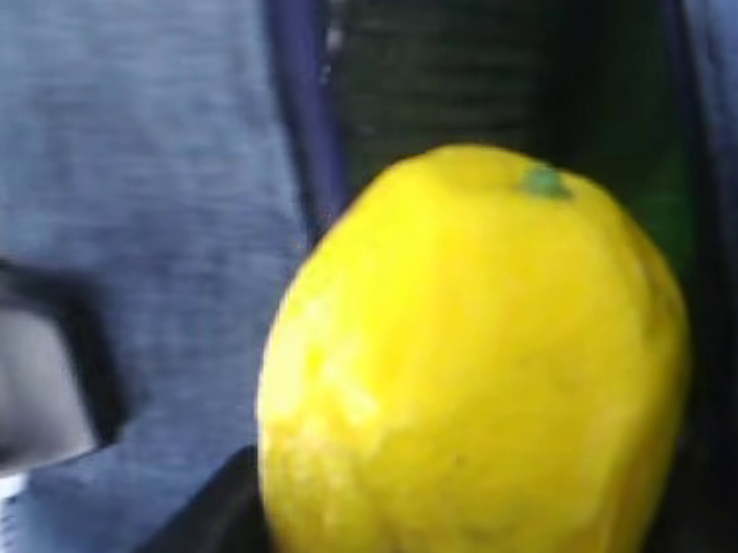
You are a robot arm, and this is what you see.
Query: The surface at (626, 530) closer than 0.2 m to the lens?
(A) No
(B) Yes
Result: B
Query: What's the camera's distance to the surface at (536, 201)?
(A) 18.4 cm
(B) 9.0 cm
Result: B
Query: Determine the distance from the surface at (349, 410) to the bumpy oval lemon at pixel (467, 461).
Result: 1.2 cm.
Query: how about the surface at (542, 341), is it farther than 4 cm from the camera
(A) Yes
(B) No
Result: A
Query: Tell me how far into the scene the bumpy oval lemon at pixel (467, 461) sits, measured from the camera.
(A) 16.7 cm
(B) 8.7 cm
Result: B
